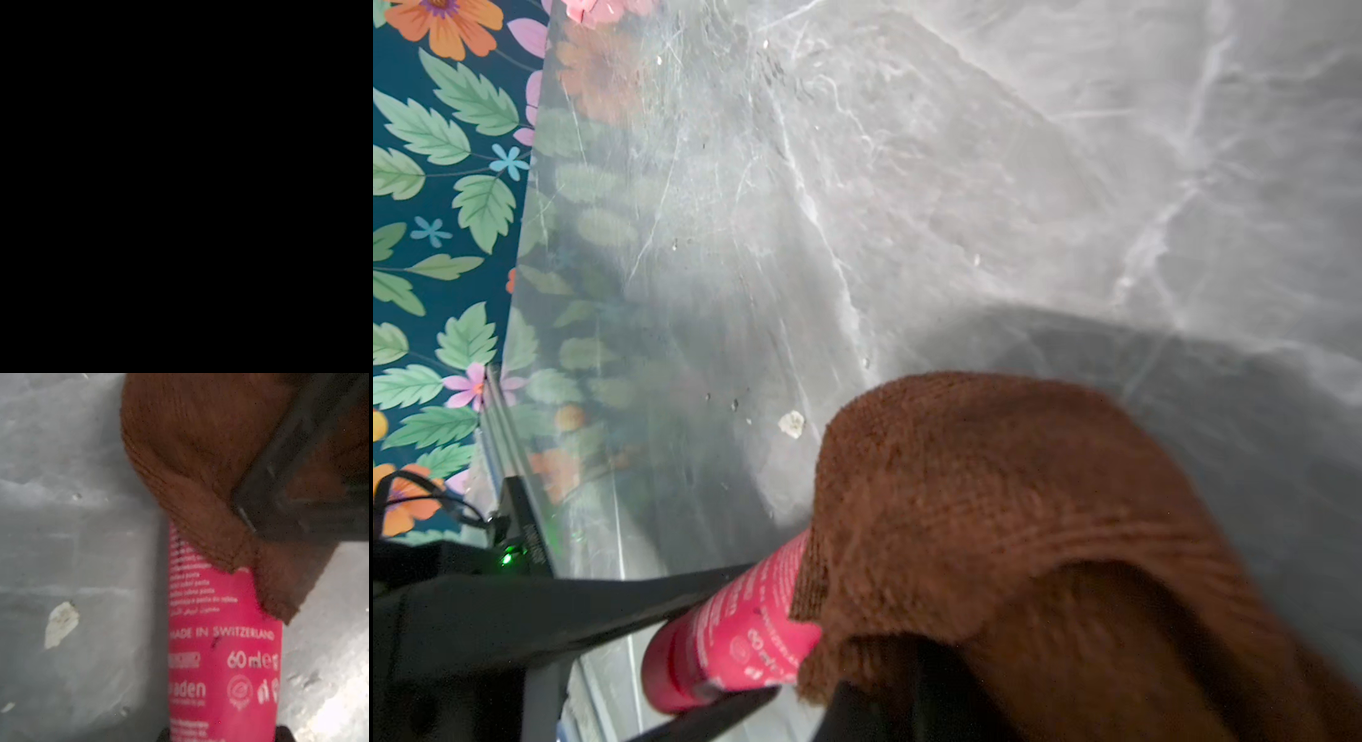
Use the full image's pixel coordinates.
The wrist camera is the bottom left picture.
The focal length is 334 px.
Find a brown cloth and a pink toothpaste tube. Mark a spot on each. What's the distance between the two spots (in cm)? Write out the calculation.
Brown cloth: at (208, 410), depth ≈ 9.0 cm
Pink toothpaste tube: at (224, 667), depth ≈ 8.6 cm
Gap across the image ≈ 6.4 cm
Depth gap = 9.0 - 8.6 = 0.4 cm
Distance = sqrt(gap across the image^2 + depth gap^2) = sqrt(6.4^2 + 0.4^2) = 6.4 cm
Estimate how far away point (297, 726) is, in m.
0.103
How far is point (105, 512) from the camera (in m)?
0.109
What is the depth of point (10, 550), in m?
0.104
